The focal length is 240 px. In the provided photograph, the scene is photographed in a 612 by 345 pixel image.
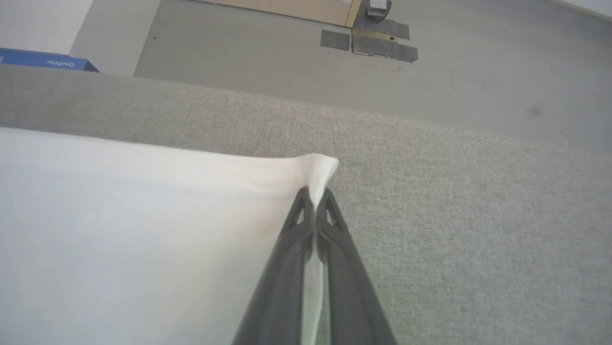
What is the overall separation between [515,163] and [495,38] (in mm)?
757

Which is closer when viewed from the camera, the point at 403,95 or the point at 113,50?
the point at 113,50

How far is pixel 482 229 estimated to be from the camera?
134mm

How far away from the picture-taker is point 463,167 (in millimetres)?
146

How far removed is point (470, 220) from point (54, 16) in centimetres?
64.7

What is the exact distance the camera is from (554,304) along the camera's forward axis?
0.410ft

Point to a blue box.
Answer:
(42, 60)

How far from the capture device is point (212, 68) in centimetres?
55.2

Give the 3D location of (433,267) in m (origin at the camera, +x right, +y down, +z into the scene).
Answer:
(0.067, 0.050, 0.123)

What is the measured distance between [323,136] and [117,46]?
58.0cm

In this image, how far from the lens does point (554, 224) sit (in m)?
0.142

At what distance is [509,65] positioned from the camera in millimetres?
644

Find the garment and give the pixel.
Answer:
[143, 230]

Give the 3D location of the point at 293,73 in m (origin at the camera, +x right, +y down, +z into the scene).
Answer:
(-0.028, -0.235, 0.568)

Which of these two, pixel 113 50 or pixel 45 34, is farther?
pixel 113 50

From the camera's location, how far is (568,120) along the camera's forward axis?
631 mm

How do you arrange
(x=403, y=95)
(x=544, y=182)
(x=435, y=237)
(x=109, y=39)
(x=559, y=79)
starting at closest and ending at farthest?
(x=435, y=237)
(x=544, y=182)
(x=109, y=39)
(x=403, y=95)
(x=559, y=79)

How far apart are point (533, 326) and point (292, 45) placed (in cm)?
63.3

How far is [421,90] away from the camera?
59.4 centimetres
